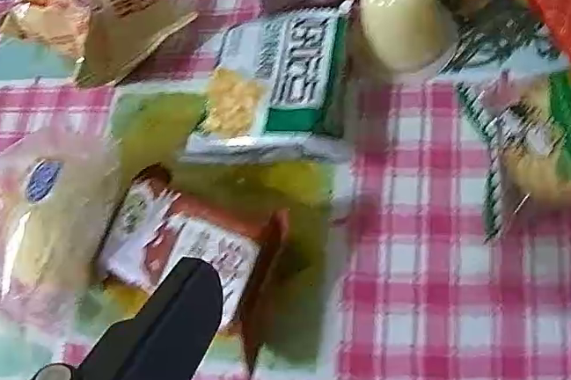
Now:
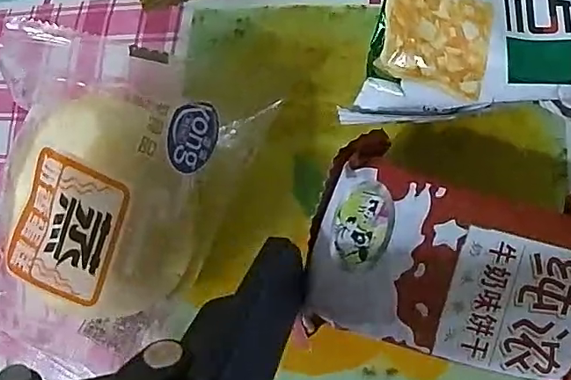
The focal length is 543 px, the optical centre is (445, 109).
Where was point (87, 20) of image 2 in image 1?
[59, 96]
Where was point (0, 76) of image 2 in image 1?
[2, 129]
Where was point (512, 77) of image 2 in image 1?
[265, 131]
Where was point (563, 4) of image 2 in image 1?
[312, 83]
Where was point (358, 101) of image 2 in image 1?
[187, 148]
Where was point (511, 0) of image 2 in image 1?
[280, 82]
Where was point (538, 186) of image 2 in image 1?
[309, 213]
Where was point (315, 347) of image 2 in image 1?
hidden
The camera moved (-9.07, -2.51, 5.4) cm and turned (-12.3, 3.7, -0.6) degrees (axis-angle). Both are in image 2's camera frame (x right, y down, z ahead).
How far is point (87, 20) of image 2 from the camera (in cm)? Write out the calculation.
In image 1: (59, 96)
Lens distortion: too large to triangulate
Depth ≈ 15.3 cm
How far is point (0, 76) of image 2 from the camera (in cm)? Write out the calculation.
In image 1: (2, 129)
Lens distortion: too large to triangulate
Depth ≈ 14.7 cm
